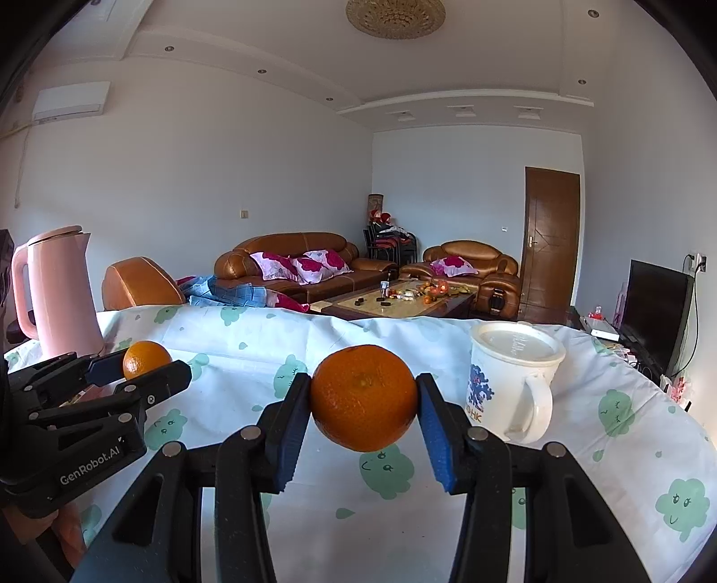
- If an ultrasonic sensor beside the lens pinged both, which echo would return first: the dimpled round orange at pixel <364, 396> or the mug at pixel <511, 381>?
= the dimpled round orange
- After turning the image a quarter turn counterclockwise, would the dimpled round orange at pixel <364, 396> sit above or below the mug at pixel <511, 381>?
= below
- If a grayscale depth render shows close things white and distant things black, which would be blacker, the dimpled round orange at pixel <364, 396> or the mug at pixel <511, 381>?
= the mug
